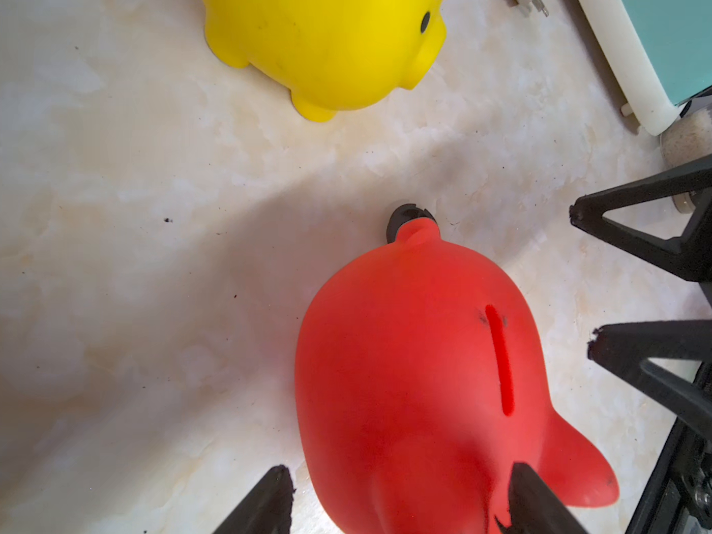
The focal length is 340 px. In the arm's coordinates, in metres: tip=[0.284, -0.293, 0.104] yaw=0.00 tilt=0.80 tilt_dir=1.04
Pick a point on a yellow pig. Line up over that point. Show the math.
Yellow pig: at (339, 49)
Going straight down, the gripper lands at: (396, 485)
Offset right in the image ≈ -0.012 m
Offset up in the image ≈ 0.152 m
Image right, in the arm's axes = (cos(yaw), sin(yaw)) = (cos(0.00), sin(0.00)) = (1.000, 0.000)
Image up, in the arm's axes = (-sin(yaw), cos(yaw)) = (0.000, 1.000)
Move = offset right · image right + offset up · image up = -0.012 · (1.000, 0.000) + 0.152 · (0.000, 1.000) = (-0.012, 0.152) m
New position = tip + move = (0.284, -0.293) + (-0.012, 0.152) = (0.272, -0.141) m
Length of the move = √((-0.012)² + 0.152²) = 0.152 m
Lined up before moving (within 0.02 m)? 0.152 ≥ 0.02, so no
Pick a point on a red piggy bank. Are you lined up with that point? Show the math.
Red piggy bank: at (421, 384)
Going straight down, the gripper lands at: (396, 485)
Offset right in the image ≈ 0.007 m
Offset up in the image ≈ 0.025 m
Image right, in the arm's axes = (cos(yaw), sin(yaw)) = (cos(0.00), sin(0.00)) = (1.000, 0.000)
Image up, in the arm's axes = (-sin(yaw), cos(yaw)) = (0.000, 1.000)
Move = offset right · image right + offset up · image up = 0.007 · (1.000, 0.000) + 0.025 · (0.000, 1.000) = (0.007, 0.025) m
New position = tip + move = (0.284, -0.293) + (0.007, 0.025) = (0.291, -0.268) m
Length of the move = √(0.007² + 0.025²) = 0.026 m
Lined up (within 0.02 m)? 0.026 ≥ 0.02, so no
